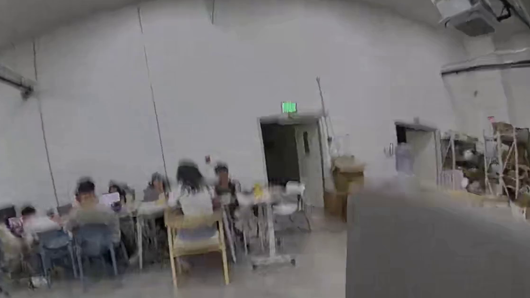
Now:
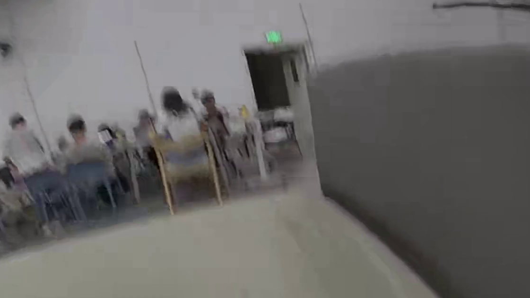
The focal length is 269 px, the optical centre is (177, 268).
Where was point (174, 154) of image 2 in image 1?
[184, 231]
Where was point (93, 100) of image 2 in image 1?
[106, 157]
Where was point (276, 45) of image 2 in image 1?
[290, 116]
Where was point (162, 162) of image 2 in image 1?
[171, 235]
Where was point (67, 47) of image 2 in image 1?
[87, 96]
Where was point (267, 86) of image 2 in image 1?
[279, 153]
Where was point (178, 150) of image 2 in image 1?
[189, 227]
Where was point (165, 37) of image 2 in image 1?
[184, 98]
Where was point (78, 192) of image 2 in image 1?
[80, 252]
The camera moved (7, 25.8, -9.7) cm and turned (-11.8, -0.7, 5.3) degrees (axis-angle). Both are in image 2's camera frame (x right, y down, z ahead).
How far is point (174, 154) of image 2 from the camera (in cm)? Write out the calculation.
In image 1: (184, 231)
Lens distortion: too large to triangulate
Depth by eye ≈ 255.3 cm
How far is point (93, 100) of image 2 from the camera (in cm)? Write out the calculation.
In image 1: (106, 157)
Lens distortion: too large to triangulate
Depth by eye ≈ 485.7 cm
